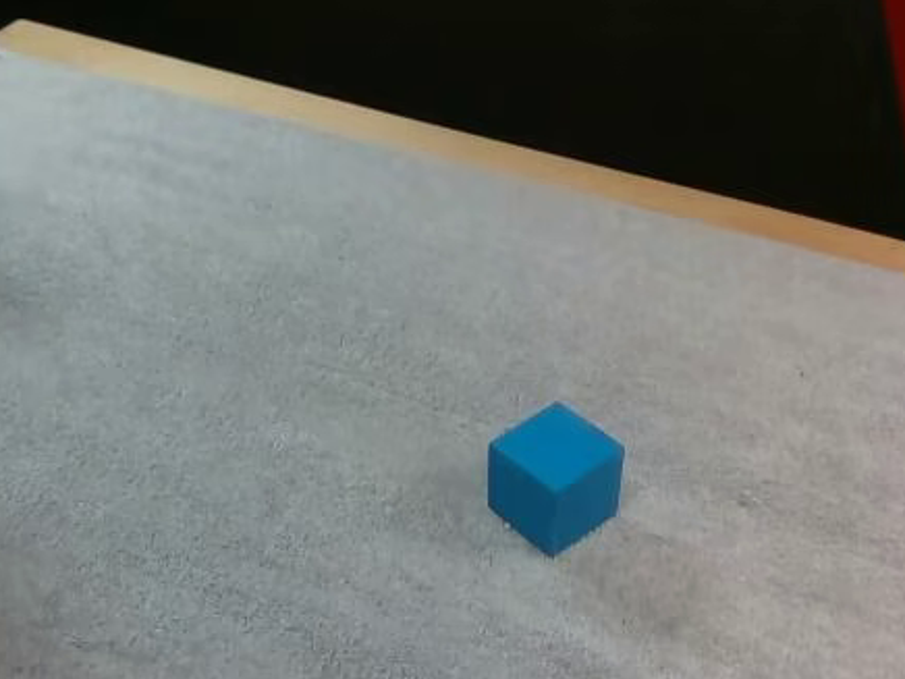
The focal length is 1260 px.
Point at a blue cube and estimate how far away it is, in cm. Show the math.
Location: (557, 466)
Edge pixels: (505, 434), (605, 518)
Apparent size = sqrt((605 - 505)**2 + (518 - 434)**2) = 131 px
Actual size ~ 5.7 cm
Depth = focal length * actual size / apparent size = 1260 * 5.7 / 131 = 54.8 cm
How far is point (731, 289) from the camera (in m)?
0.66
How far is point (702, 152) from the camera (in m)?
0.96
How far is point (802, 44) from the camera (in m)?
0.90
